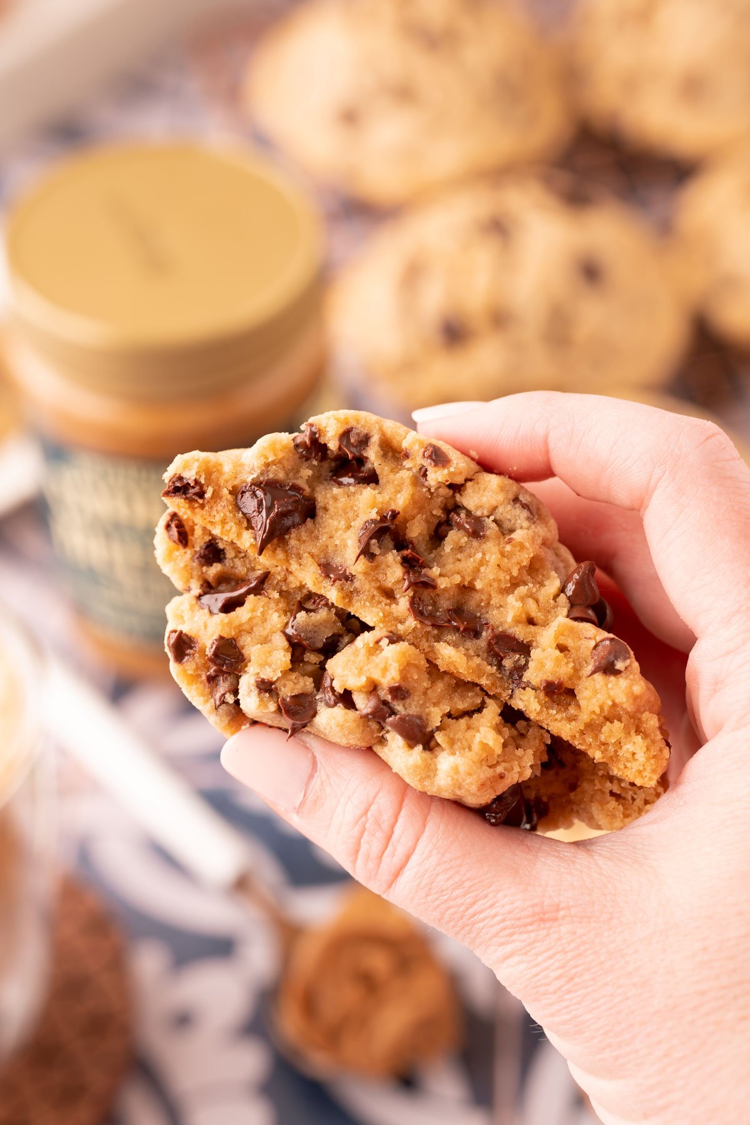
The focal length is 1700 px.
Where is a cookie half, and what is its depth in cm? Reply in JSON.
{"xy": [404, 618], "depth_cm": 26.4}
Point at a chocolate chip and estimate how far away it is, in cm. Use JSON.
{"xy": [274, 509], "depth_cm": 25.7}
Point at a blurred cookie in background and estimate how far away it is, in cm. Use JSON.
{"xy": [504, 299], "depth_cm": 48.0}
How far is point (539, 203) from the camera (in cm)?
50.6
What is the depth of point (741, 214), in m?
0.53
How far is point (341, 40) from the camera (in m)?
0.56
